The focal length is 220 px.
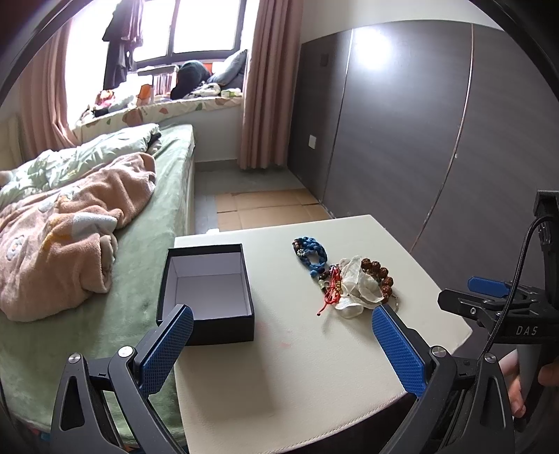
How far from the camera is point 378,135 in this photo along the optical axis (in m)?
0.81

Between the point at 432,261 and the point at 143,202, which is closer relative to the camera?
the point at 143,202

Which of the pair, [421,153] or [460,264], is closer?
[460,264]

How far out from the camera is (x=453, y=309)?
126 millimetres

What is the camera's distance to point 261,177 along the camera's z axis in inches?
66.34

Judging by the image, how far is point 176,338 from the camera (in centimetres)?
8.3

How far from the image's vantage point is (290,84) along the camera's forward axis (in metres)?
1.32

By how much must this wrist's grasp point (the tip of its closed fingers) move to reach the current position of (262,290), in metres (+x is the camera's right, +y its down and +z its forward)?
(-0.027, 0.034, 0.174)

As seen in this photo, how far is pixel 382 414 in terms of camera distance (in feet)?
0.55

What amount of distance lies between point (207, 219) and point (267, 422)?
1.15 meters

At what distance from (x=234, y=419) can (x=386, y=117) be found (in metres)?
1.05

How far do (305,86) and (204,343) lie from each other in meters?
1.71

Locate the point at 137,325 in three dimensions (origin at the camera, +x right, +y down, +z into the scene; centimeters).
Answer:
(-19.2, 11.0, 22.5)

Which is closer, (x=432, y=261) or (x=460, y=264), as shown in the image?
(x=460, y=264)

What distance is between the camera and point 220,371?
20.3cm

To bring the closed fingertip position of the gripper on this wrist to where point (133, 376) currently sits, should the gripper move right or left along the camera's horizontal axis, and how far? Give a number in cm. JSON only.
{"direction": "left", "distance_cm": 5.0}

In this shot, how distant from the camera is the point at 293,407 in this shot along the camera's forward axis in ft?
0.59

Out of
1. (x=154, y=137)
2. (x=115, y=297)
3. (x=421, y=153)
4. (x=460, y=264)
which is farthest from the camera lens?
(x=154, y=137)

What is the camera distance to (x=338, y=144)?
3.655ft

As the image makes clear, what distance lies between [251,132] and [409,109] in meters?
1.18

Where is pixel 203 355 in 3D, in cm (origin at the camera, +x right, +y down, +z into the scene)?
(-9.1, 13.1, 21.5)

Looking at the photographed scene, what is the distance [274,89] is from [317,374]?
5.589 feet

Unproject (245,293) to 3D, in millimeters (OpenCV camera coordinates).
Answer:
(-44, 63, 260)

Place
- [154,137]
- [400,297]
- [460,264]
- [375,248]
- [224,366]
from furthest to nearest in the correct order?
[154,137], [460,264], [375,248], [400,297], [224,366]

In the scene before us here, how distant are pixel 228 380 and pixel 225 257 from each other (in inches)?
6.41

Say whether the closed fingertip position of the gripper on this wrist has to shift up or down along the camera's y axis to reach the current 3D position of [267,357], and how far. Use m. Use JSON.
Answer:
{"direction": "down", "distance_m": 0.099}

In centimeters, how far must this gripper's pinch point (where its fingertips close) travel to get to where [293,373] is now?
14.0
